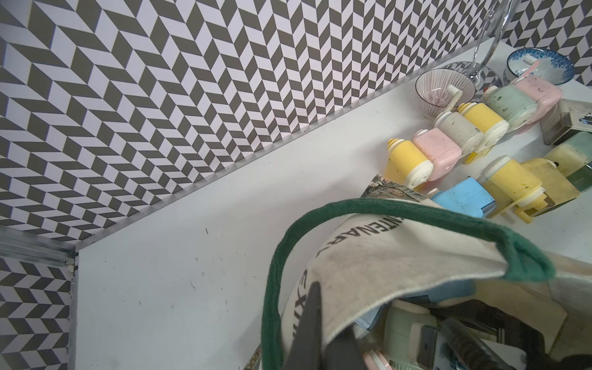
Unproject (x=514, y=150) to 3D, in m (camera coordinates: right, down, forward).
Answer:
(0.445, -0.082, 0.437)

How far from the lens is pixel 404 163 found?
0.354 m

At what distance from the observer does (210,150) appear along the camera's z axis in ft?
1.488

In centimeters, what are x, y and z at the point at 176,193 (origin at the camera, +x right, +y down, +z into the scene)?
(-30.4, 0.6, 48.6)

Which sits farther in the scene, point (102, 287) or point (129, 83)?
point (102, 287)

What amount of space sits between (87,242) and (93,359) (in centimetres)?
22.6

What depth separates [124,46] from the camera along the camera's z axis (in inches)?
10.96

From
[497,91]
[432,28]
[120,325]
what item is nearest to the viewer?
[120,325]

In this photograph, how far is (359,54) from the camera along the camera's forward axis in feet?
1.483

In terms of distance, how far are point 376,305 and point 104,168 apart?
0.504 m

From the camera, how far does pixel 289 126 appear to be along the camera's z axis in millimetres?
499

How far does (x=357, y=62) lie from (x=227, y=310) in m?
0.537

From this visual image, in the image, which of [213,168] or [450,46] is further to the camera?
[450,46]

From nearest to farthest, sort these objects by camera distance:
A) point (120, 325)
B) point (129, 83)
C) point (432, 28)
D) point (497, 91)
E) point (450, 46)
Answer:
point (129, 83) < point (120, 325) < point (497, 91) < point (432, 28) < point (450, 46)

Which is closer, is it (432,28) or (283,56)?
(283,56)

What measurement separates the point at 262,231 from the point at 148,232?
9.58 inches

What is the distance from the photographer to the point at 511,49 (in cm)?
59.3

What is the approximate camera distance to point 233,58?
1.133 feet

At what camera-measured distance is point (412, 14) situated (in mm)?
445

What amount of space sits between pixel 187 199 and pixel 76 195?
183mm

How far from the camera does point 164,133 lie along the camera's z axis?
384 millimetres

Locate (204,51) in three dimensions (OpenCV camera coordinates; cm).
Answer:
(-15.7, -20.4, 32.1)

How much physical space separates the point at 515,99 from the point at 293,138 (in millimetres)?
436
